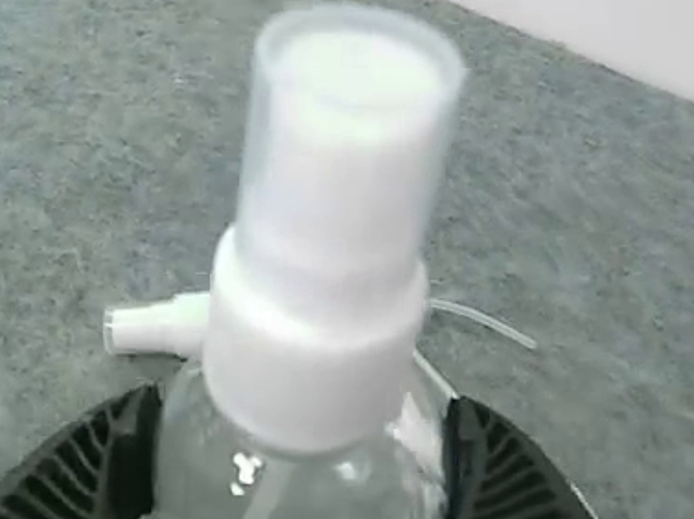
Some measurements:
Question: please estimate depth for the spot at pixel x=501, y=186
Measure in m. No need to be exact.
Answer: 0.34 metres.

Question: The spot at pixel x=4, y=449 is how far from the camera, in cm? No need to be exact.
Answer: 25 centimetres.

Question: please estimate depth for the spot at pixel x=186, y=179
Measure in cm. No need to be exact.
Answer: 32 centimetres.

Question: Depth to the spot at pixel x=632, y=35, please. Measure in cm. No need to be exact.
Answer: 38 centimetres.

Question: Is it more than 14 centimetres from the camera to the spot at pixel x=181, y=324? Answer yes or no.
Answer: Yes.

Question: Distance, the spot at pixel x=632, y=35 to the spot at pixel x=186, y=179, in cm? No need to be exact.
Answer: 20 centimetres.

